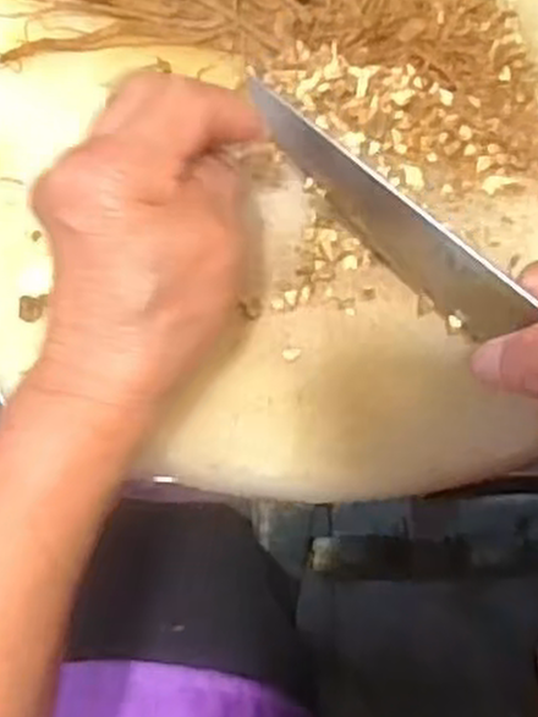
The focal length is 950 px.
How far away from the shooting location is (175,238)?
27.7 centimetres

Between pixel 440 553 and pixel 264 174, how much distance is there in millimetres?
269

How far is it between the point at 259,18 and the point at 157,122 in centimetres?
16.4

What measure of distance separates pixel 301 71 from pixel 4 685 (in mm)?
271

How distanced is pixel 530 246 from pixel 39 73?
0.747ft

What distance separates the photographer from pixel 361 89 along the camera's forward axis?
0.399 metres

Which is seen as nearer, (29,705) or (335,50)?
(29,705)

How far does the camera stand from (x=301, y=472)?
344 millimetres

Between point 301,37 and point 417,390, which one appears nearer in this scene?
point 417,390

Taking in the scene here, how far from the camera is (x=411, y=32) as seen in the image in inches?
16.04

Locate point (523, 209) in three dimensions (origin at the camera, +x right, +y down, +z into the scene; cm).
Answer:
(10.5, -6.2, 39.0)

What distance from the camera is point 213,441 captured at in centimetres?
34.4

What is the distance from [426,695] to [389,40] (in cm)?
62.6

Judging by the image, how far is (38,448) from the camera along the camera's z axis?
0.928ft

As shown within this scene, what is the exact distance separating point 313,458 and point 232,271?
8.7cm

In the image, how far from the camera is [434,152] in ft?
1.298

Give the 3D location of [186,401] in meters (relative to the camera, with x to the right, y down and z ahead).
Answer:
(-0.030, 0.015, 0.347)

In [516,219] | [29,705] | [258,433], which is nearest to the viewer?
[29,705]

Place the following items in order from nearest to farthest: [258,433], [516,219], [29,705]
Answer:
[29,705]
[258,433]
[516,219]

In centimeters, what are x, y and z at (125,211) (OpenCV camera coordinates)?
(-4.2, -4.3, 27.2)

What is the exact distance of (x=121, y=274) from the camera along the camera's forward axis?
276 millimetres

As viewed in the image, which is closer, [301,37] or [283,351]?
[283,351]

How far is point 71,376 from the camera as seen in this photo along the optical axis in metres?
0.287
